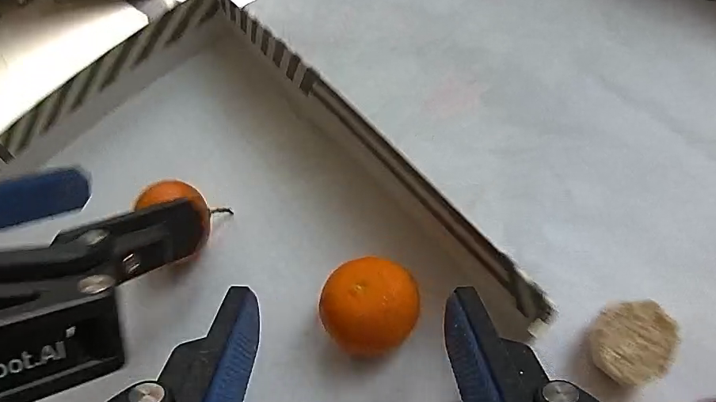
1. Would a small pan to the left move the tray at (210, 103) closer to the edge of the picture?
no
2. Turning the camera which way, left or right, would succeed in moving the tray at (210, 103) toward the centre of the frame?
left
